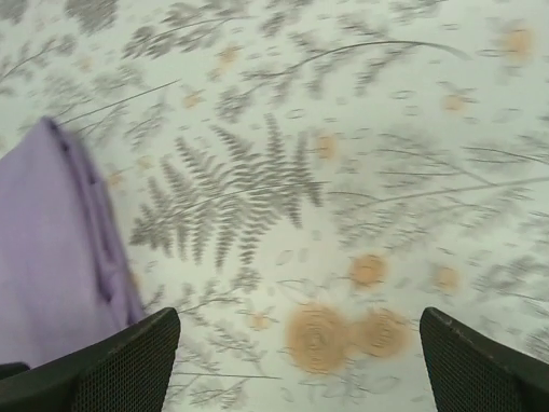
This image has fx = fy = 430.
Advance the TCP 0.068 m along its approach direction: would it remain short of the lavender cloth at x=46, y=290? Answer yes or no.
Yes.
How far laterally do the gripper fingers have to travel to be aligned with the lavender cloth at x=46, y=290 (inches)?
7.6 to the left
